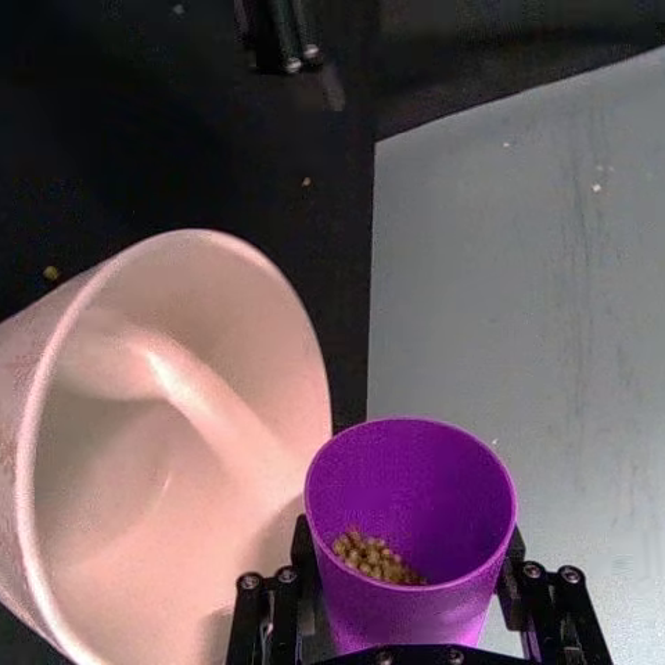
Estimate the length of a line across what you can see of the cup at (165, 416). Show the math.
Physical span ≈ 12.4 cm
Edges: (10, 608), (280, 275)
Span in the image = √((280 - 10)² + (608 - 275)²) = 429 px
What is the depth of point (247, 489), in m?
0.226
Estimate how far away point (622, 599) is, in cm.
59.9
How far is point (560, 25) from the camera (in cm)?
66.8
